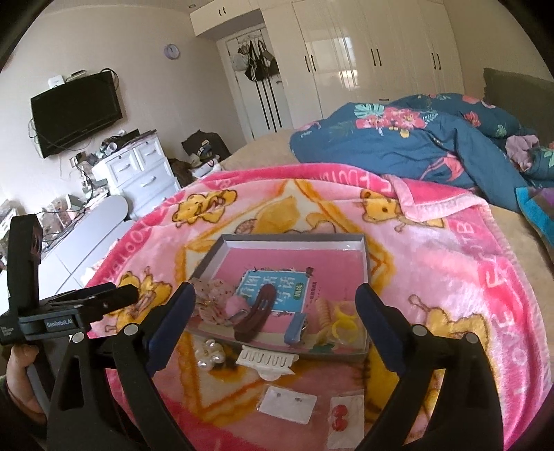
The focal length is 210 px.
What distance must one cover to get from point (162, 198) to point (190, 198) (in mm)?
973

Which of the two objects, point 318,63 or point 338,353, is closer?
point 338,353

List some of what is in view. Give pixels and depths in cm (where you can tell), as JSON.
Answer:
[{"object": "wardrobe doors", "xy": [364, 52]}, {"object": "white comb clip", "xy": [267, 361], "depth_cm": 22.0}]

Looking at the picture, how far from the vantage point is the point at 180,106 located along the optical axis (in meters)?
1.989

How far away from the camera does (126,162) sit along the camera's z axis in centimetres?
118.0

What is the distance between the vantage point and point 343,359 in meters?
0.215

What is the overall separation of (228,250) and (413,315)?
1.286ft

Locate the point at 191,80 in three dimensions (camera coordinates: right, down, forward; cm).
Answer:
(-107.1, -187.6, 208.3)

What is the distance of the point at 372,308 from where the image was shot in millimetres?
88

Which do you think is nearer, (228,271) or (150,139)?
(228,271)

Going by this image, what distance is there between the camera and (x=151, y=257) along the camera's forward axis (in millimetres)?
513

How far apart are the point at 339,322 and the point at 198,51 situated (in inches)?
132.81

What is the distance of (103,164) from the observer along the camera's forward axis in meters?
1.025

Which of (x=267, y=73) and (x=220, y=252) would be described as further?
(x=267, y=73)

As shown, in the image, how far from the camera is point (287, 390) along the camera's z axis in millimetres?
207

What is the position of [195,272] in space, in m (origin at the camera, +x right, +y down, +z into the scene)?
(-0.154, 0.085, 0.383)

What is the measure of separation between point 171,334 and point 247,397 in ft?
0.702

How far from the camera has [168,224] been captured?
0.632 metres
